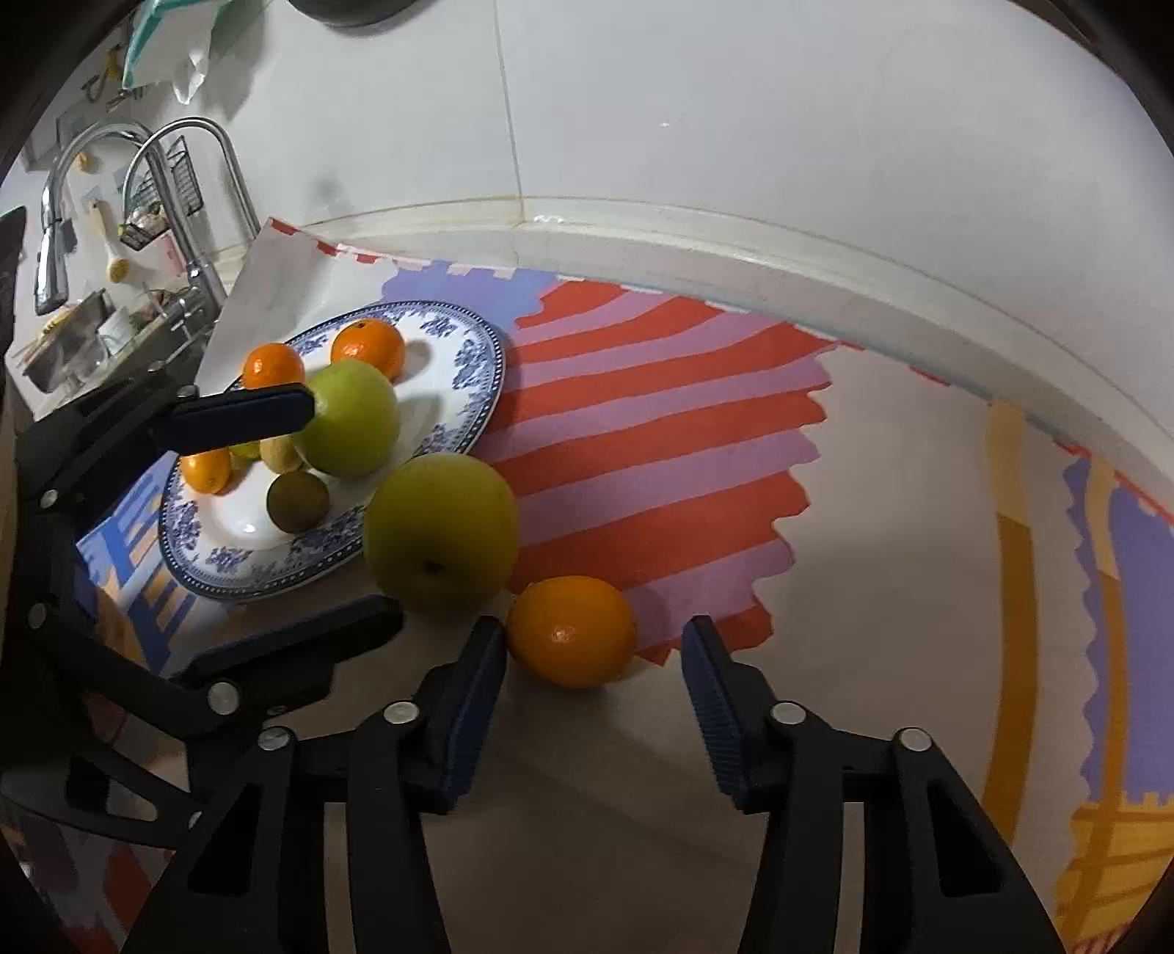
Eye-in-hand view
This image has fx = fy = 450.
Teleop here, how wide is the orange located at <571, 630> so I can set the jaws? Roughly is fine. roughly 3 centimeters
